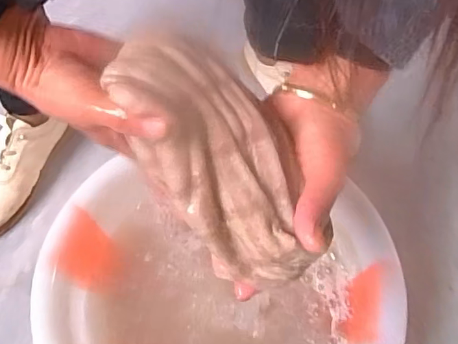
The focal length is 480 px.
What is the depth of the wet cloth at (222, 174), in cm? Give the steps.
Opposite edges: (121, 48), (317, 259)
Real size ≈ 18.6 cm
Apparent size = √((317 - 121)² + (259 - 48)²) = 288 px
Distance = focal length · real size / apparent size = 480 · 18.6 / 288 = 31.0 cm
